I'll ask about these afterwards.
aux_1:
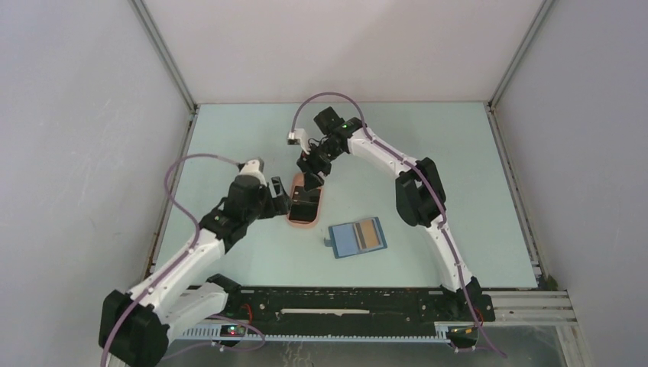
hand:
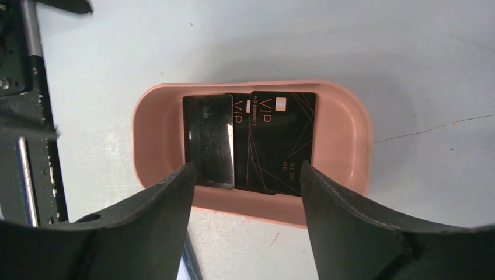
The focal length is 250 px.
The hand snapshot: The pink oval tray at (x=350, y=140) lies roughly 10 centimeters from the fingertips.
